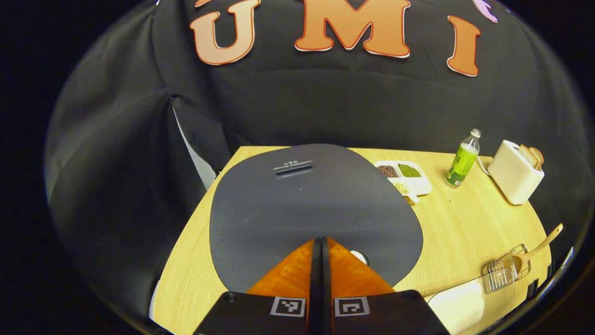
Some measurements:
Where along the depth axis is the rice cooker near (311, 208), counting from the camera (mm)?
178 mm.
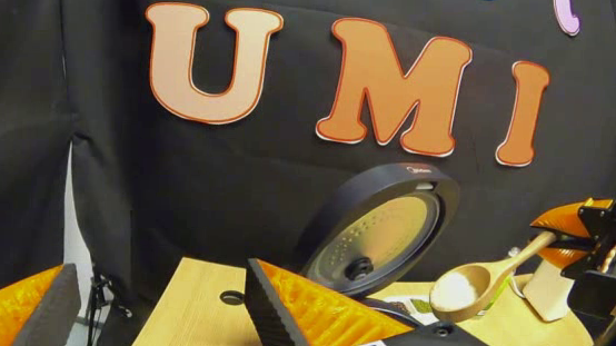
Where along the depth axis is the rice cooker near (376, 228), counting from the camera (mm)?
472 mm.
